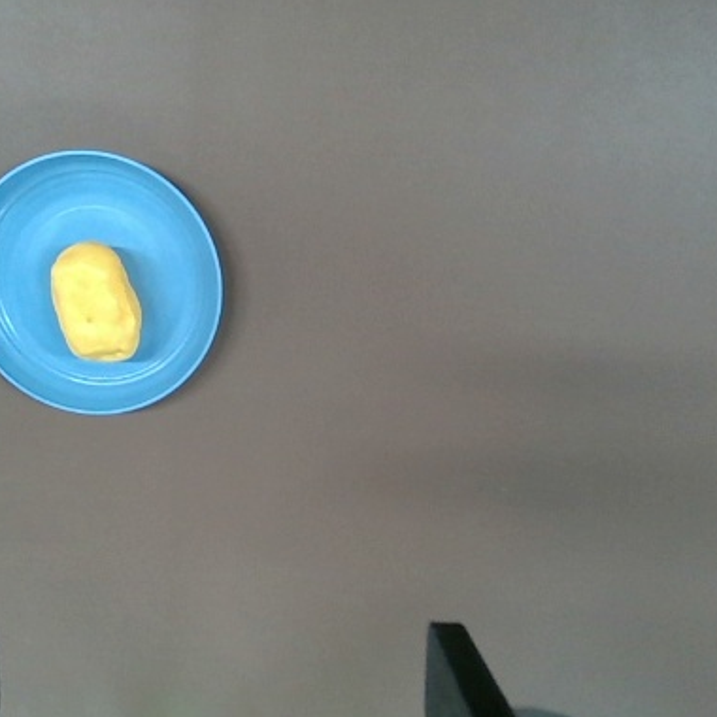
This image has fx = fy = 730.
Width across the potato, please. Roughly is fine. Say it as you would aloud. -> six centimetres
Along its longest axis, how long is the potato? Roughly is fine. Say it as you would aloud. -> nine centimetres
